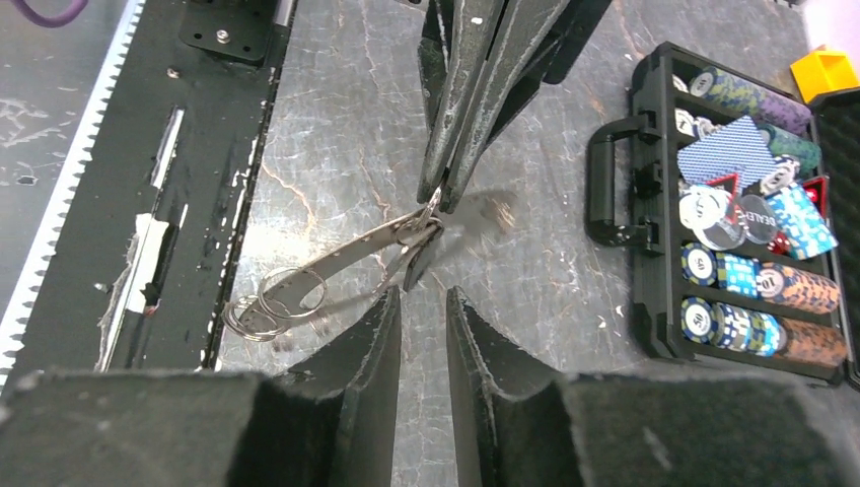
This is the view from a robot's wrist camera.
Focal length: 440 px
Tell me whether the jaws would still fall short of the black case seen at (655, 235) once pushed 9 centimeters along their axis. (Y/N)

Y

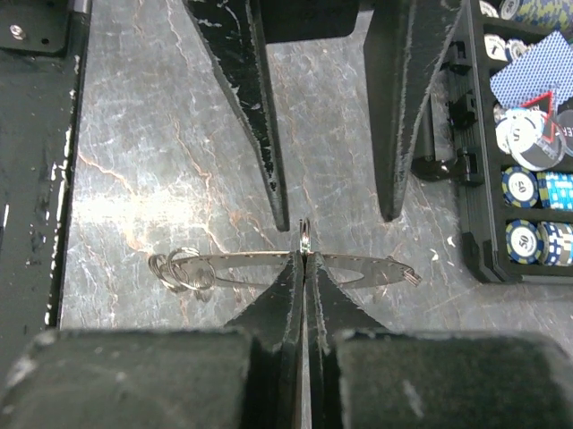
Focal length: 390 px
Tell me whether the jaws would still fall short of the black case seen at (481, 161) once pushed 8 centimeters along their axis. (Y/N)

Y

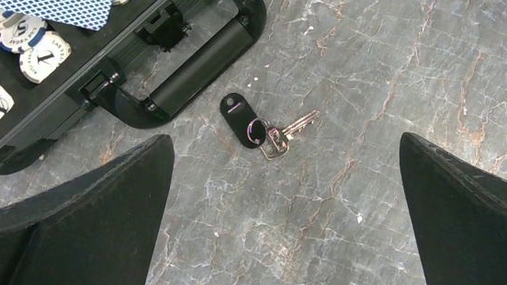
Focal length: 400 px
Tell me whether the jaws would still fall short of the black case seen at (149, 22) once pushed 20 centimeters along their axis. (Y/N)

N

